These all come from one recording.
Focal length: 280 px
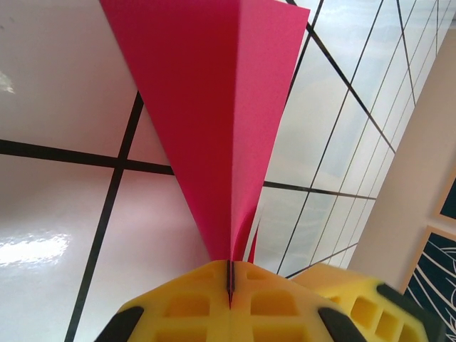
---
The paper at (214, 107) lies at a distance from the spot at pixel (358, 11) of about 0.174m.
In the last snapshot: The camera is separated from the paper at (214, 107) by 0.117m.
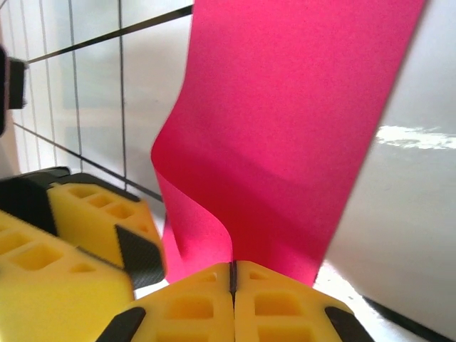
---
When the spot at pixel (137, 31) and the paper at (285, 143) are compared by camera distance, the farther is the spot at pixel (137, 31).
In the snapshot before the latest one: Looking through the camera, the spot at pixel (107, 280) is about 0.119m away.
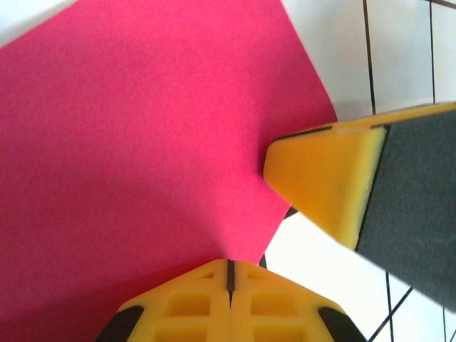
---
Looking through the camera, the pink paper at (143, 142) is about 0.078m away.
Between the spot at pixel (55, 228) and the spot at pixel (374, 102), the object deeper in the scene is the spot at pixel (374, 102).
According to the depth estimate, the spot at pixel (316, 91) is 0.123m from the camera.
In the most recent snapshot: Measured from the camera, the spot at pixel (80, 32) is 0.067m away.
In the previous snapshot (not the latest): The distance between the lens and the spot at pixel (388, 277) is 0.082m.
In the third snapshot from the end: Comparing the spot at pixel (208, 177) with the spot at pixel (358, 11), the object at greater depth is the spot at pixel (358, 11).
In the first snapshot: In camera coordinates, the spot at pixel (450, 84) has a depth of 0.579m.
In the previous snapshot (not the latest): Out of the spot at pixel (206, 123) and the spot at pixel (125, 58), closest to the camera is the spot at pixel (206, 123).
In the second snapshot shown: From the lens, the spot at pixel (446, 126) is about 0.068m away.
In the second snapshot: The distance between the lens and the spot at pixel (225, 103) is 0.121m.
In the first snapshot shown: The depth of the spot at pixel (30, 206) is 0.086m.
